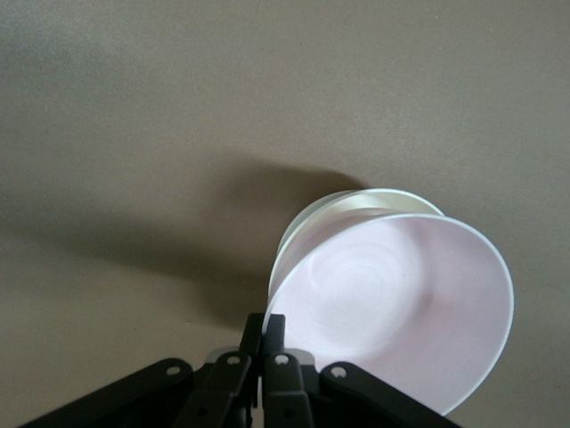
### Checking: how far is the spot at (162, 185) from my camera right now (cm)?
20.2 cm

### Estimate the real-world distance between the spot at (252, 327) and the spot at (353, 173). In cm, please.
11.8 cm

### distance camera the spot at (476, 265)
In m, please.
0.158 m

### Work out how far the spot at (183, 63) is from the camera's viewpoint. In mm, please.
186 mm

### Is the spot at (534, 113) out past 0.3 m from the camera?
No

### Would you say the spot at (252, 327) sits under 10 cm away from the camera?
No

